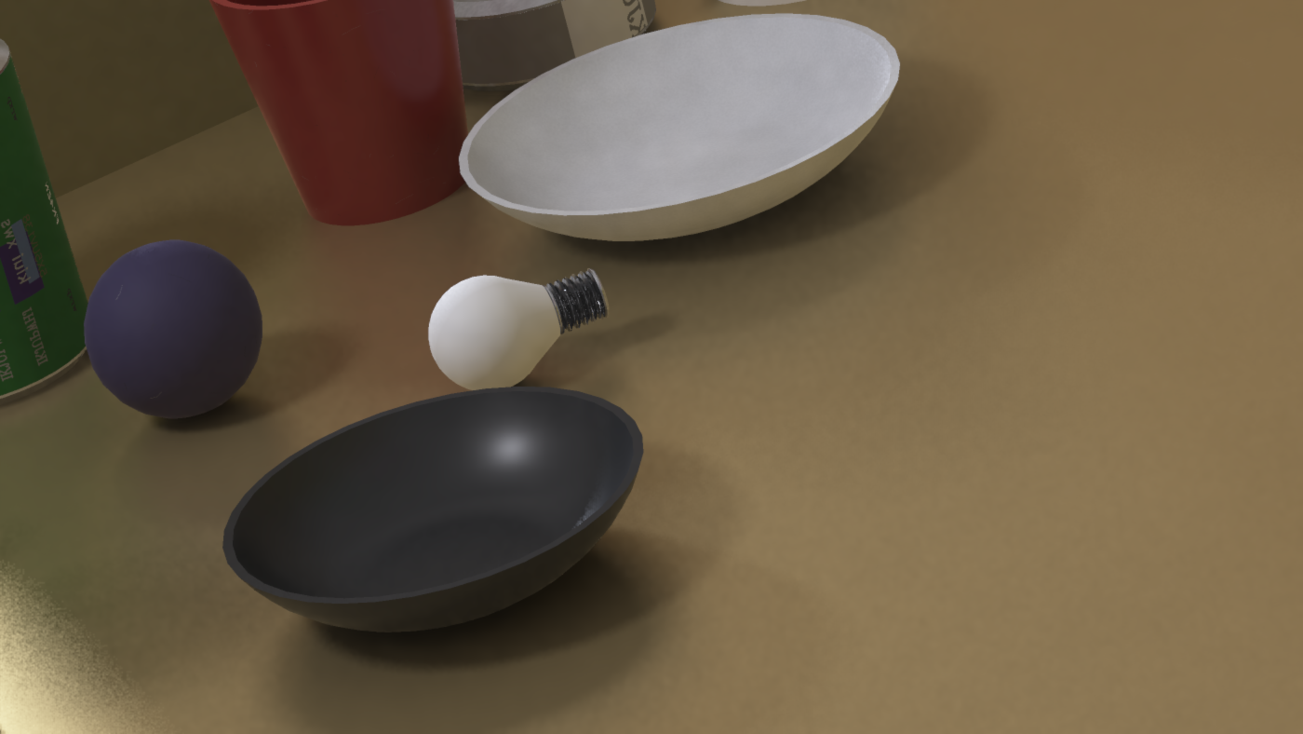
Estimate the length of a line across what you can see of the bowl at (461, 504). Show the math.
Real size ≈ 12.2 cm
Edge pixels: (237, 574), (642, 449)
Apparent size = √((642 - 237)² + (574 - 449)²) = 424 px
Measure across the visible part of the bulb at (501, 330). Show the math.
Real size ≈ 5.3 cm
Edge pixels: (428, 337), (594, 322)
Apparent size = √((594 - 428)² + (337 - 322)²) = 167 px
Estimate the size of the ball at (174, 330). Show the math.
Real size ≈ 5.6 cm
Edge pixels: (110, 266), (235, 391)
Apparent size = √((235 - 110)² + (391 - 266)²) = 177 px
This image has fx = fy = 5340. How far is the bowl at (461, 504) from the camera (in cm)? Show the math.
Distance = focal length × real size / apparent size = 5340 × 12.2 / 424 = 153.7 cm
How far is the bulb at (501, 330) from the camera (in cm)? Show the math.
Distance = focal length × real size / apparent size = 5340 × 5.3 / 167 = 169.5 cm
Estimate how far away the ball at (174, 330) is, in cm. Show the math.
Distance = focal length × real size / apparent size = 5340 × 5.6 / 177 = 168.9 cm
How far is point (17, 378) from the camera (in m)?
1.745
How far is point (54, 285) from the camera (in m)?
1.748
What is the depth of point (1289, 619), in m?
1.429
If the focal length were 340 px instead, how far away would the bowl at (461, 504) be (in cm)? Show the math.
Distance = focal length × real size / apparent size = 340 × 12.2 / 424 = 9.8 cm
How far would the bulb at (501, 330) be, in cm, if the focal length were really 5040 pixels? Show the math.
Distance = focal length × real size / apparent size = 5040 × 5.3 / 167 = 160.0 cm
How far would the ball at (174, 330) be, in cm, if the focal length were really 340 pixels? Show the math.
Distance = focal length × real size / apparent size = 340 × 5.6 / 177 = 10.8 cm
